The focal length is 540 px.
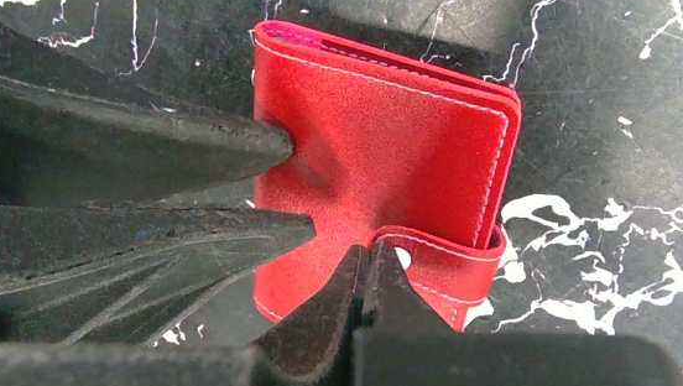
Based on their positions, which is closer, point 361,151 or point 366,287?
point 366,287

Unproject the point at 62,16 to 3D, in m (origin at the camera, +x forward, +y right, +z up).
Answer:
(0.191, -0.094, 0.060)

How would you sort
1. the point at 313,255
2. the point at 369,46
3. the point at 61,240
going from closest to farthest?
the point at 61,240, the point at 369,46, the point at 313,255

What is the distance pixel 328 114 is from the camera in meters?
0.149

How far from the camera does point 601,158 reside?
13.6 cm

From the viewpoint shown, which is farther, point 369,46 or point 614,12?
point 369,46

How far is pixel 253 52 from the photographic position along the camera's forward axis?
0.546ft

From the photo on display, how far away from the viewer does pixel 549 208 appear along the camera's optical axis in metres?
0.150

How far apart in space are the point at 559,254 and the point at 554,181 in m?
0.025

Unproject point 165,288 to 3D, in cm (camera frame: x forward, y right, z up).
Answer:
(14.1, -4.4, -2.4)

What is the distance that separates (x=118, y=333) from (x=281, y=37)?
8.8 cm

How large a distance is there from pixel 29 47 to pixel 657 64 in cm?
14.2

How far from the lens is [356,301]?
100 millimetres

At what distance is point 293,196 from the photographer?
170 mm

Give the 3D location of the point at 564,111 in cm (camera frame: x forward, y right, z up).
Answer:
(13.4, 5.8, 2.1)

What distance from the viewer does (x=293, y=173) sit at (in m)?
0.166

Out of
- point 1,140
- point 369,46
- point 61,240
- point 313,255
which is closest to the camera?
point 61,240

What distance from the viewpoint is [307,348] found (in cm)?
7.7

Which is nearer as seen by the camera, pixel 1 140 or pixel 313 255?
pixel 1 140

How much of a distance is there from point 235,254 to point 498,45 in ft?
0.281

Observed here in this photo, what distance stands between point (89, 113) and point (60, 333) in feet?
0.162

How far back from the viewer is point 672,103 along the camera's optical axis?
0.401 ft

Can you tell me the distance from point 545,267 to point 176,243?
0.107 m
